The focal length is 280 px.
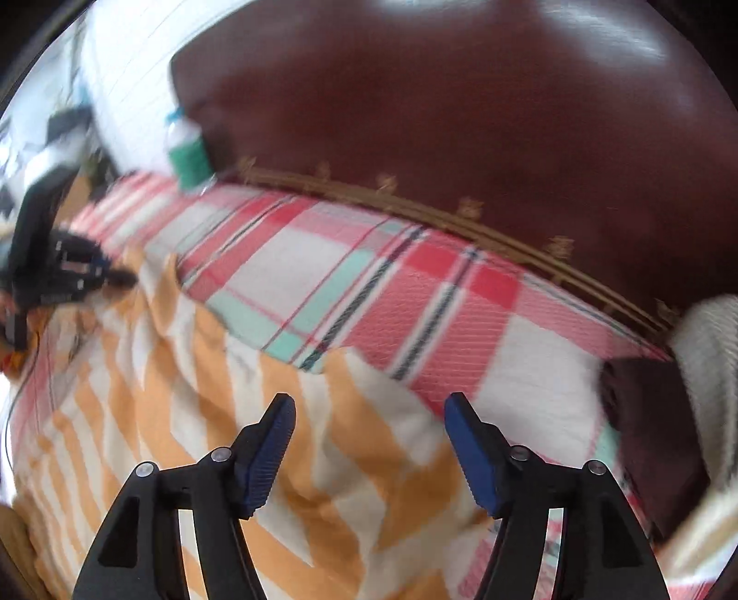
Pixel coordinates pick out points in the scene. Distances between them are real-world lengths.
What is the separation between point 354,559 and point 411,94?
0.943ft

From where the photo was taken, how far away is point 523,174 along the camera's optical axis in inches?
6.36

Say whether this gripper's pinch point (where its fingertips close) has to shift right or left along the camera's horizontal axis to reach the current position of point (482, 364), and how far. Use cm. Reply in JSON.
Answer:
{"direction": "right", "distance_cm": 6.1}

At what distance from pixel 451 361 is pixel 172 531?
15.1 cm

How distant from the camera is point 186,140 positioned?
0.30 m

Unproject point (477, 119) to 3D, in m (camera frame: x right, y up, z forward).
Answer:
(0.073, 0.141, 0.150)

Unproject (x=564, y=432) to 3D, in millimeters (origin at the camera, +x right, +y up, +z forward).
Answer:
(104, -58, 119)

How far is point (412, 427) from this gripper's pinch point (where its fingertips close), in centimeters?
2.3

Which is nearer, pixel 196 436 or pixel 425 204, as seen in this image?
pixel 196 436

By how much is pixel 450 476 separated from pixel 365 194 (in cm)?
24.5

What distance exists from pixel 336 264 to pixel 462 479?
0.539 feet

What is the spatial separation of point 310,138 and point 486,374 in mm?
263

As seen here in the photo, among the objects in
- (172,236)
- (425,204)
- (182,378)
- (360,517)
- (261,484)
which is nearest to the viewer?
(261,484)

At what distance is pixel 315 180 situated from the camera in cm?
27.7

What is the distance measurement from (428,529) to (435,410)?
0.201 feet

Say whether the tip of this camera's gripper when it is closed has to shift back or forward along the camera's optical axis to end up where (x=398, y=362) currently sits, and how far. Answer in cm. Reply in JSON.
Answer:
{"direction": "forward", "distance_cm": 2.9}

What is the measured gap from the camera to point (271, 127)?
9.77 inches

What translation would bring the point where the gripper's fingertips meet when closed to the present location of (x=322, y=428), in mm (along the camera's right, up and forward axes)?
(-26, -17, 8)

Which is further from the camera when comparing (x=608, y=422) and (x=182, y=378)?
(x=182, y=378)

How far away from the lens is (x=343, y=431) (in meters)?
0.13

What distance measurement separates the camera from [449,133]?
0.559 ft

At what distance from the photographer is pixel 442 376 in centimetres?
15.0

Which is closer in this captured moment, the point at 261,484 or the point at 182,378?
the point at 261,484

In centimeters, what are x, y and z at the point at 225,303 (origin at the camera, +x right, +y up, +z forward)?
(-11.0, 1.5, 19.6)

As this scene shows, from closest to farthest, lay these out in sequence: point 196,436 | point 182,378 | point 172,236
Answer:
point 196,436 → point 182,378 → point 172,236

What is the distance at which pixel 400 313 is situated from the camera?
0.580 feet

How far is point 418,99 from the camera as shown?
160 mm
